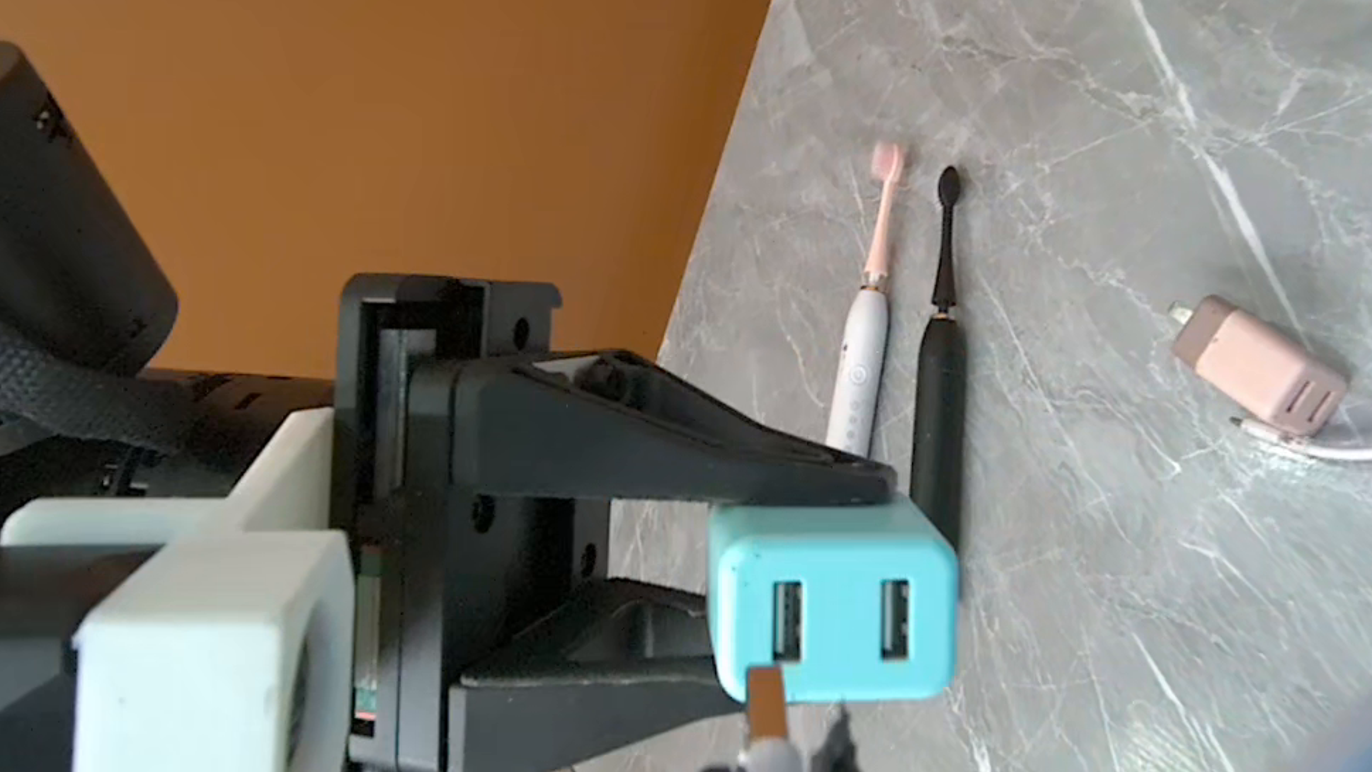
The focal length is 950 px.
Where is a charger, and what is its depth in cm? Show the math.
Pixel: (831, 618)
Edge pixels: (708, 601), (957, 594)
Apparent span = √((957 − 708)² + (601 − 594)²) = 249 px
Physical span ≈ 4.1 cm
Depth = focal length × physical span ÷ apparent span = 950 × 4.1 ÷ 249 = 15.6 cm
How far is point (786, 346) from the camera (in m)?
0.621
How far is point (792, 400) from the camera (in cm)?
60.4
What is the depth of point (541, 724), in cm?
16.8
